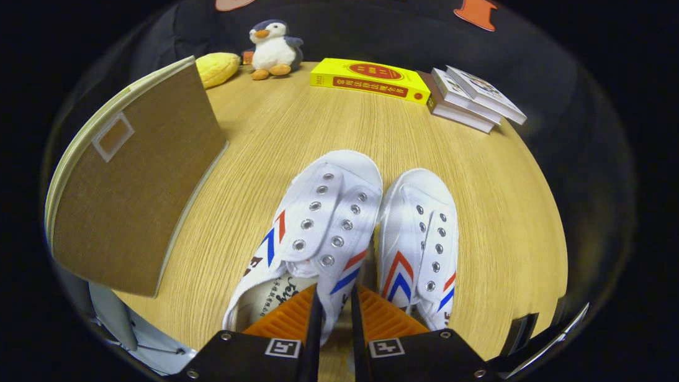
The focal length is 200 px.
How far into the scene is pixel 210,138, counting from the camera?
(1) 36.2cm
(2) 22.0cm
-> 2
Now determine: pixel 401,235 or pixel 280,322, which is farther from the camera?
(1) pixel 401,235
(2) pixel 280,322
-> 1
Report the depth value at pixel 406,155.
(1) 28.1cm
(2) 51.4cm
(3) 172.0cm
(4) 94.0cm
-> 1
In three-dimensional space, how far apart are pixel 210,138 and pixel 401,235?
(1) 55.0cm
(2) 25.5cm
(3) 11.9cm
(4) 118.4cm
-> 2
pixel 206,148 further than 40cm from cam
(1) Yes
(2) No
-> 2
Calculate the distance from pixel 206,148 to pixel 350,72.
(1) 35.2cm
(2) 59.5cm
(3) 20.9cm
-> 1
